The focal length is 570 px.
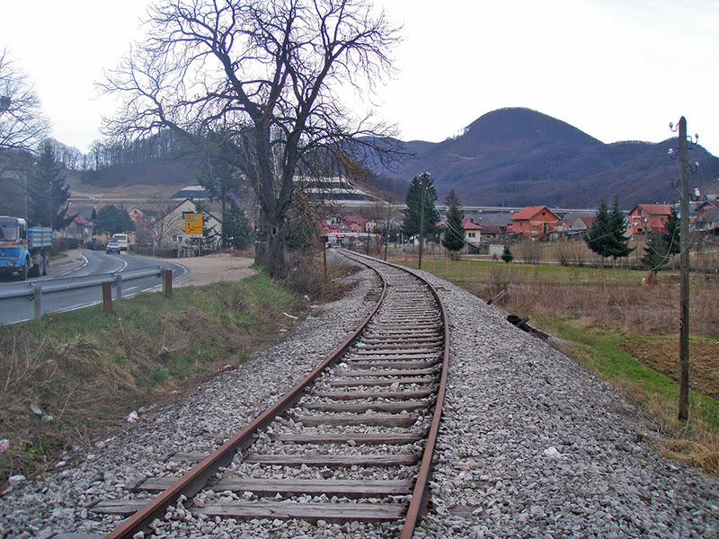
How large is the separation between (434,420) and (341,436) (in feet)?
3.25

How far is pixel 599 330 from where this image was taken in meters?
23.3

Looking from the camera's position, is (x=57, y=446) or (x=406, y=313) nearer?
(x=57, y=446)

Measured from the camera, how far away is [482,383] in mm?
8086

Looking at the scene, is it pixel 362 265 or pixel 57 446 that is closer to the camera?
pixel 57 446

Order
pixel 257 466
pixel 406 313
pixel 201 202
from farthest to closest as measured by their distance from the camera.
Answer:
pixel 201 202 > pixel 406 313 > pixel 257 466

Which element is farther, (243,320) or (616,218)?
(616,218)

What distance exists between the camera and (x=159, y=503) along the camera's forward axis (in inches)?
163

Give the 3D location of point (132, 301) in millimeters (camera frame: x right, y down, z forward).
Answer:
(-4940, 695, 12375)

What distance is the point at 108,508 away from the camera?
438 cm

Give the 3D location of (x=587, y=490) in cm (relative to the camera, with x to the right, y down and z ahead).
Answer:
(186, 181, 463)

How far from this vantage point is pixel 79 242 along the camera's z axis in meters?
78.3

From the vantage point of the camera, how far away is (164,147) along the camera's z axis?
75.9ft

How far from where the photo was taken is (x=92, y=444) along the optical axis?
245 inches

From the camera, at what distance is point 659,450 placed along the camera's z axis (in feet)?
20.5

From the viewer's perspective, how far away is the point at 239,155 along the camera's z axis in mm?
23594

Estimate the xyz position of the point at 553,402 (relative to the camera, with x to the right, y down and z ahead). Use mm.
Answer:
(2490, 1716, 7309)

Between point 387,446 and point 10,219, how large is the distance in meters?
22.0

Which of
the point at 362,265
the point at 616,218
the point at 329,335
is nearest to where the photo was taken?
the point at 329,335

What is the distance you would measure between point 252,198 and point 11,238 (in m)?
26.2

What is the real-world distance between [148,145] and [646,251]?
149 ft

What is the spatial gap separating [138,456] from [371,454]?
2.29 m

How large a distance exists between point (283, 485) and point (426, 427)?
190 centimetres
